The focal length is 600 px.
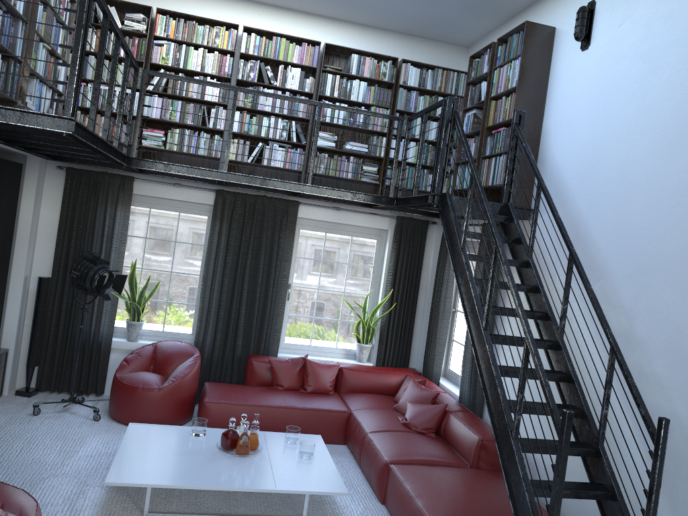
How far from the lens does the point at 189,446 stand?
15.5 feet

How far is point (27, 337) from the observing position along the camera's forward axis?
6278 millimetres

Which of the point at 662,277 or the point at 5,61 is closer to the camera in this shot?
the point at 662,277

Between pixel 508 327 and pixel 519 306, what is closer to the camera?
pixel 519 306

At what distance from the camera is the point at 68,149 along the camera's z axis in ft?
16.3

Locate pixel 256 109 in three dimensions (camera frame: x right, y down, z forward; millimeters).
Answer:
(-946, -1348, 6425)

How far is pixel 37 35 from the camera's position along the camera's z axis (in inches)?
180

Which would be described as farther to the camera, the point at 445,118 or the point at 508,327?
the point at 508,327

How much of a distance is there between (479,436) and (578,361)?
3.62 ft

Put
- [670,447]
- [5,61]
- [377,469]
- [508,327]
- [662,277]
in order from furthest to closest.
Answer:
[508,327], [377,469], [5,61], [662,277], [670,447]

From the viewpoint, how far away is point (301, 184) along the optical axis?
19.3ft

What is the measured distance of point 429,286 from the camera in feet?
23.6

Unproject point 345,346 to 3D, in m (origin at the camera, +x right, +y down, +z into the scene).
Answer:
(0.01, 1.35, 7.15)

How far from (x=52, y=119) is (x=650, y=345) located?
3.78 metres

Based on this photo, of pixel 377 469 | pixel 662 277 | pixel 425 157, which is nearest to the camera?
pixel 662 277

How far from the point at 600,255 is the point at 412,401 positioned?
2499 millimetres

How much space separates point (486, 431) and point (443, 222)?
5.86 feet

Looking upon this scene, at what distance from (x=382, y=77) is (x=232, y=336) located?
11.1 feet

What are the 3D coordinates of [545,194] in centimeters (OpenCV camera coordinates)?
(152, -30, 449)

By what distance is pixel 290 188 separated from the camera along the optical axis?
589cm

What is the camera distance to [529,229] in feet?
17.2

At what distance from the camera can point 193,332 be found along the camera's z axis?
6.75m

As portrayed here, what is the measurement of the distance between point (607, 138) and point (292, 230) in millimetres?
3531
